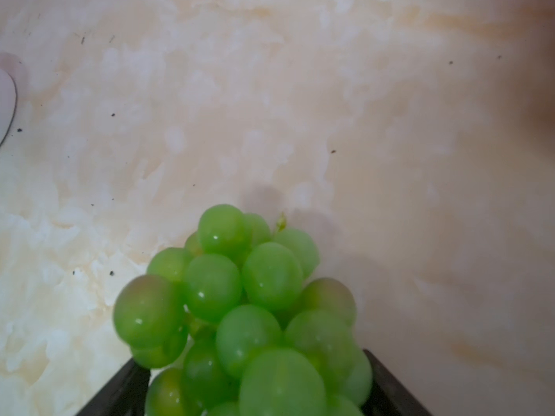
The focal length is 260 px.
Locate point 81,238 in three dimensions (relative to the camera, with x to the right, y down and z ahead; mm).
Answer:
(-111, 16, 136)

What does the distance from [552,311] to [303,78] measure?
0.132 m

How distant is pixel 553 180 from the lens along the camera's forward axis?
0.111m

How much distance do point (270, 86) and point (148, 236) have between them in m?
0.098

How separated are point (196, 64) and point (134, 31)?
0.195 ft

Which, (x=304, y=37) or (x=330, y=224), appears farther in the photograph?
(x=304, y=37)

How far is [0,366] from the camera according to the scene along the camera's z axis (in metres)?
0.124

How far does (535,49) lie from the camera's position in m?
0.125

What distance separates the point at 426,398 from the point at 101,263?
15.5 cm

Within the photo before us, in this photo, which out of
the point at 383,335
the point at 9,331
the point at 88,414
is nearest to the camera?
the point at 88,414

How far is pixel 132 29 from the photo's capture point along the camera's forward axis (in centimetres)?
17.1

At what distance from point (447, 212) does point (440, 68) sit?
63mm

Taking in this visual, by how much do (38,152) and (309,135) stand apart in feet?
0.573

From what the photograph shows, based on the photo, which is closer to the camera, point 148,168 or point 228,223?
point 228,223

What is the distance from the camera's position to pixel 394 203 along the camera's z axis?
117 millimetres

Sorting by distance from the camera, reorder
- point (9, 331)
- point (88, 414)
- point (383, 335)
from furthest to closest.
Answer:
1. point (9, 331)
2. point (383, 335)
3. point (88, 414)

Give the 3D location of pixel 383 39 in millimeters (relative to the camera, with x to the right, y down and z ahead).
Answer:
(51, -77, 138)

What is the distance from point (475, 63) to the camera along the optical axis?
12.8cm

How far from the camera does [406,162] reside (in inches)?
4.75

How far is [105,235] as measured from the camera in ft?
0.440

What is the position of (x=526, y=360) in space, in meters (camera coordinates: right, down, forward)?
(0.084, 0.049, 0.097)

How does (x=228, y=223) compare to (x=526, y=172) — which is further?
(x=526, y=172)

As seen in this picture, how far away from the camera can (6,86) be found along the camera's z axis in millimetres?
169
